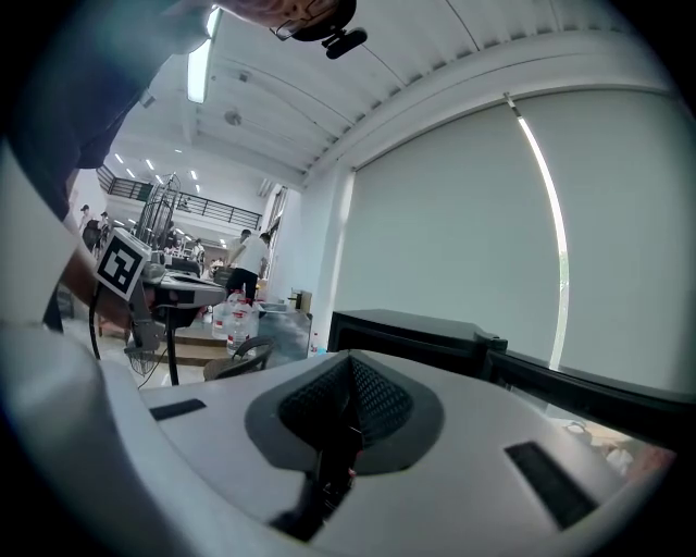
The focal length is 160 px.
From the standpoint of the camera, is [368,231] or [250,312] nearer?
[368,231]

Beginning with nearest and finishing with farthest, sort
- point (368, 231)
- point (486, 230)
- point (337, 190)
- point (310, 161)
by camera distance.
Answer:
point (486, 230)
point (368, 231)
point (337, 190)
point (310, 161)

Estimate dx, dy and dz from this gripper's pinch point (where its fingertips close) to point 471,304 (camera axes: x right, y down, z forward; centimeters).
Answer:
(73.6, 13.6, 72.2)

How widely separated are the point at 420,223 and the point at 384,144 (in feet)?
3.678

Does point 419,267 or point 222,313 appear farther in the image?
point 222,313

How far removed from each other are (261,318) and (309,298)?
591 mm

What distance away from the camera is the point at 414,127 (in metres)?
1.216

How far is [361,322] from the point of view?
1.342 ft

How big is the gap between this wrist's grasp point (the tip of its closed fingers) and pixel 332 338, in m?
0.364

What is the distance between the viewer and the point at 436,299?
39.49 inches

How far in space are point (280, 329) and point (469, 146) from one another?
2.265 m

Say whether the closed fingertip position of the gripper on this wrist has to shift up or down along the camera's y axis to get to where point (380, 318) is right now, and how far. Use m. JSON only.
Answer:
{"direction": "down", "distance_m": 0.077}

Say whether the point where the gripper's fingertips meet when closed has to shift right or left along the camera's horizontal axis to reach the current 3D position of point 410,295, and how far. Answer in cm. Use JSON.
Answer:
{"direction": "right", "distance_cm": 46.7}

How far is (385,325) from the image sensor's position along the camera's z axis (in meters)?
0.372

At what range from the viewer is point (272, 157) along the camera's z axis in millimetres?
2361

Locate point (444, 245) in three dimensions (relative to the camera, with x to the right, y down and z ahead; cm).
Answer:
(65.1, -18.4, 101.4)

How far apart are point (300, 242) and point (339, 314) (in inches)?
84.70

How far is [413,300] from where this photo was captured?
1.133m

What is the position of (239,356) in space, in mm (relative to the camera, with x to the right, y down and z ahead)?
(-965, 745, 1198)

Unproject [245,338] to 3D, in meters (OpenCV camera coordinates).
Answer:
(-1.326, 0.855, 1.806)

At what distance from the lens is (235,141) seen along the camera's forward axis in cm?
191.1

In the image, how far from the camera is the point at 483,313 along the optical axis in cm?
76.5

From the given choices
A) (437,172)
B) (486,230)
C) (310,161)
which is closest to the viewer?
(486,230)

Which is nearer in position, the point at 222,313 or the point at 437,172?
the point at 437,172

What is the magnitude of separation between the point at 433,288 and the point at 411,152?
1296 millimetres

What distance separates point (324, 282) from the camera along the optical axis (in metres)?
1.807

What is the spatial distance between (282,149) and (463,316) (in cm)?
315.7
